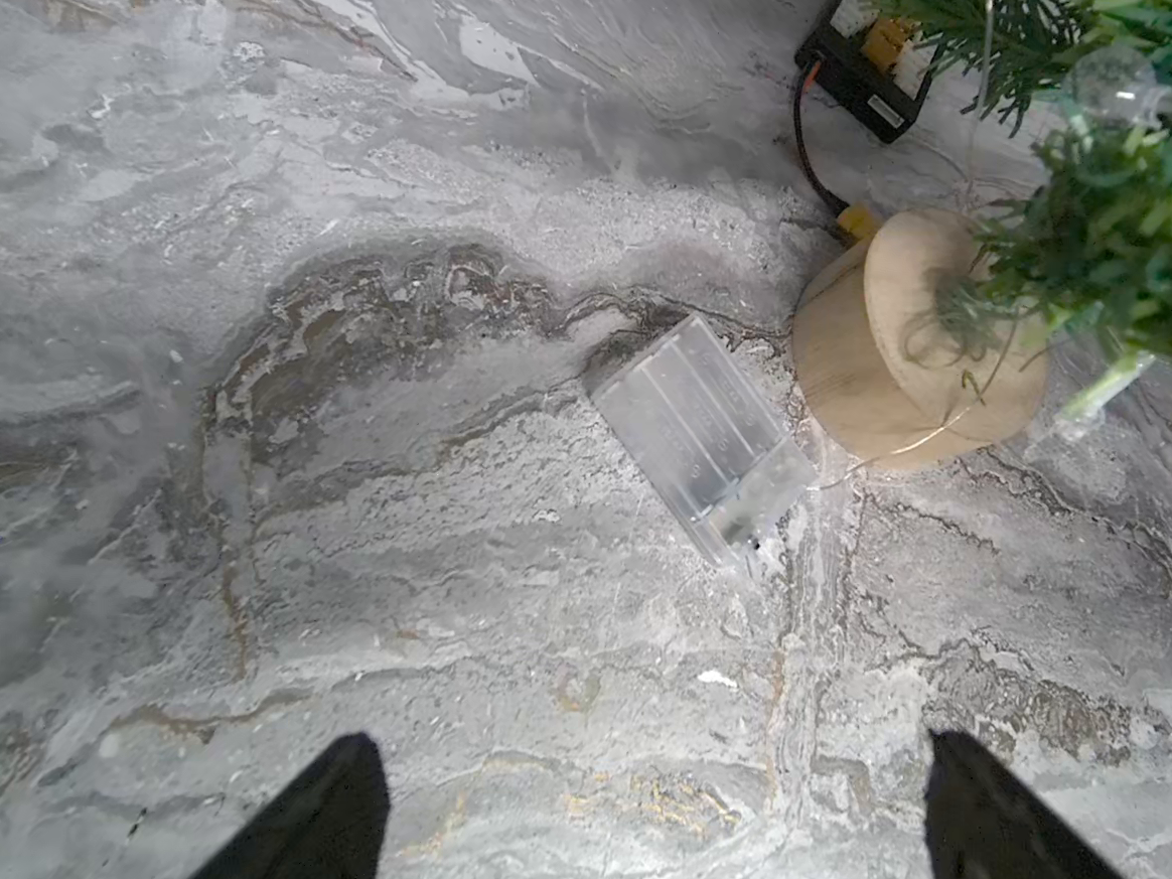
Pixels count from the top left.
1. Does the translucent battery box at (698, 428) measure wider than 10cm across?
no
